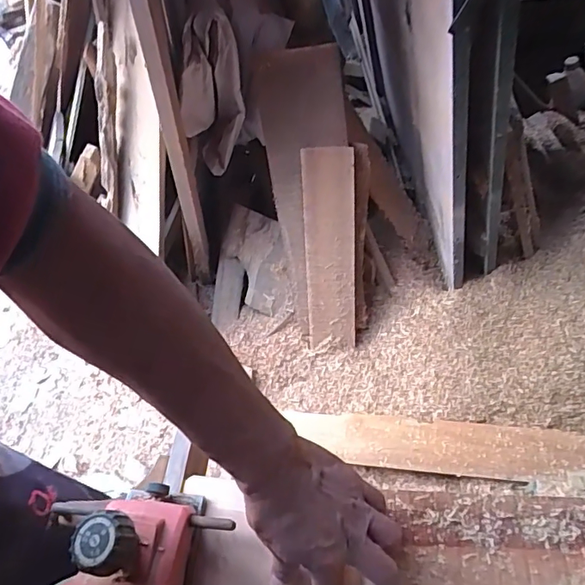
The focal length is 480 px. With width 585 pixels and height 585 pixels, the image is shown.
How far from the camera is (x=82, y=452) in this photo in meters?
1.167

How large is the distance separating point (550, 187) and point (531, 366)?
1.524ft

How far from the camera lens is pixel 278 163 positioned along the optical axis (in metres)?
1.152

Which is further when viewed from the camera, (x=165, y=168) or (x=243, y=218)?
(x=243, y=218)

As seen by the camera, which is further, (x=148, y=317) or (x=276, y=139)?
(x=276, y=139)

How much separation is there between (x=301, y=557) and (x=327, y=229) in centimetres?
82.6

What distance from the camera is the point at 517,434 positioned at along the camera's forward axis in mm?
1037

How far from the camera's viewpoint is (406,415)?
3.635ft

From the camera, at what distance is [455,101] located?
0.693 metres

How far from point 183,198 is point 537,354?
0.835m

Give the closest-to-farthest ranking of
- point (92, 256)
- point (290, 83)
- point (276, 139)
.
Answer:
1. point (92, 256)
2. point (290, 83)
3. point (276, 139)

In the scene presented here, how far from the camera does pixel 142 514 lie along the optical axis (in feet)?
1.288

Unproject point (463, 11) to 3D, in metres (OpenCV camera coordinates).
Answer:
(0.197, -0.323, 0.554)

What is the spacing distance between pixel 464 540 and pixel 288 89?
35.25 inches

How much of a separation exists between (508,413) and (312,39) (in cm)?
87.8

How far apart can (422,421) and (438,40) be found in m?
0.767

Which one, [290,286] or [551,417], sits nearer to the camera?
[551,417]

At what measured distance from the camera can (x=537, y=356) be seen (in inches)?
41.02

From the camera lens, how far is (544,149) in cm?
112.8

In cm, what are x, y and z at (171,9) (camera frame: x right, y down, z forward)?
(-30.0, -70.1, 119.4)

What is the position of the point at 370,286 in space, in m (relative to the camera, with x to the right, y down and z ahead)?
(0.210, -0.017, 1.296)

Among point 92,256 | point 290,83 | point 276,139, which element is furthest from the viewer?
point 276,139

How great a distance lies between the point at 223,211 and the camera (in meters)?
1.356
